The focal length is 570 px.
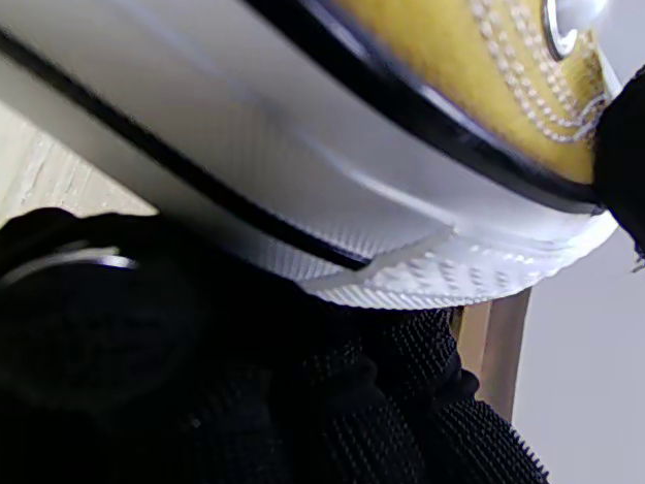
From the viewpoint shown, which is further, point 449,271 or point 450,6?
point 449,271

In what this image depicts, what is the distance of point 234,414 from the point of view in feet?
0.24

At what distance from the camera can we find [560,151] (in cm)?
7.1

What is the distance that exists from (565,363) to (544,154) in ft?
1.51

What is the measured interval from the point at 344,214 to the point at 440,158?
0.039 ft

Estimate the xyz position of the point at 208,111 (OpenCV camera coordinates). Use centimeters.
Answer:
(-1.0, -1.2, 5.0)

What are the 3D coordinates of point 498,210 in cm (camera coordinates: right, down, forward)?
(2.1, -0.4, 6.6)

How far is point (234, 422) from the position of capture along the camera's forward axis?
0.07 metres

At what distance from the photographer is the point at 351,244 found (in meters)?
0.07

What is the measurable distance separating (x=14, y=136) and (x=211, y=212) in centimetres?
15.2

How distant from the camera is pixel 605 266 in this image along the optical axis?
1.584 ft

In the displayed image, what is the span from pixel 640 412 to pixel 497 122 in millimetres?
480

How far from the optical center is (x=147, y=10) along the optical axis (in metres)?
0.04

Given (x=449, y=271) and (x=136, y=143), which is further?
(x=449, y=271)

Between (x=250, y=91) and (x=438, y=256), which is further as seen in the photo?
(x=438, y=256)

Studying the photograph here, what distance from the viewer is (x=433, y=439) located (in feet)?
0.32

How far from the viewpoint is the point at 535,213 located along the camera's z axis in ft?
0.23

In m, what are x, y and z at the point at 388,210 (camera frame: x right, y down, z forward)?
(0.007, -0.004, 0.061)

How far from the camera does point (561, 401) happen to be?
46.9cm

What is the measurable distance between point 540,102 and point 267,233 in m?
0.04

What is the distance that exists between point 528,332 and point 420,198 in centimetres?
47.0
